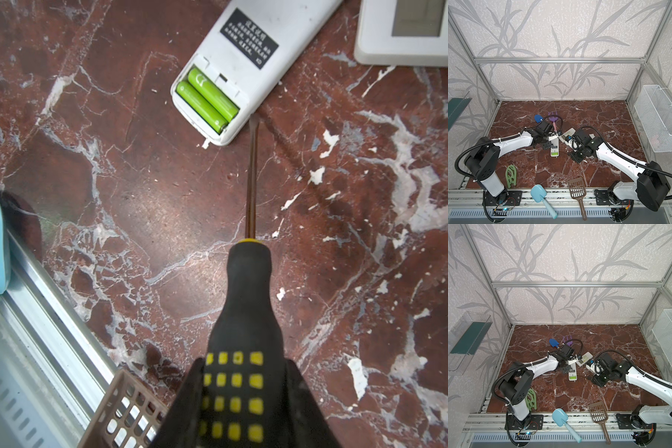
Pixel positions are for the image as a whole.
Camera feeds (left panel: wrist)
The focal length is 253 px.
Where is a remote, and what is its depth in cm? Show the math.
Pixel: (282, 23)
Endpoints: (215, 22), (282, 76)
Size in pixels = sqrt((282 - 215)^2 + (76 - 22)^2) = 86 px
Real size: about 5.5 cm
Distance = focal length * real size / size in pixels = 253 * 5.5 / 86 = 16.2 cm
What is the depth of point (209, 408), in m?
0.07
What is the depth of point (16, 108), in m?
0.22
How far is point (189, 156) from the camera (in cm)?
19.2
